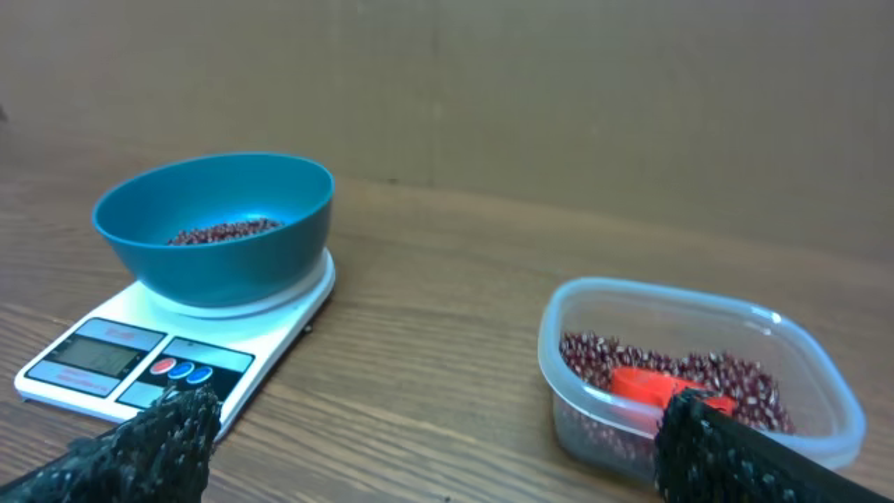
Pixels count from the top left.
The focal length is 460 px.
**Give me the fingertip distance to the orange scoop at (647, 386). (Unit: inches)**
roughly 8.4 inches

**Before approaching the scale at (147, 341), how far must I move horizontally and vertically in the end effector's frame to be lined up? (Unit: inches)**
left 8.4 inches, down 4.8 inches

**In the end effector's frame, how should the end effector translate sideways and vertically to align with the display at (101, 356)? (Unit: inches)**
left 9.3 inches, down 4.9 inches

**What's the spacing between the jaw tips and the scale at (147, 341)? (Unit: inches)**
roughly 12.2 inches

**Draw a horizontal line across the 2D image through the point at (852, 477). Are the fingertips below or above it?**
above

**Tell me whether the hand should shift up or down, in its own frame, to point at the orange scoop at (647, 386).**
down

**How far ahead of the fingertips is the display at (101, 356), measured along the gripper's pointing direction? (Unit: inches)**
roughly 7.0 inches

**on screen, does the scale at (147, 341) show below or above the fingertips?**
above

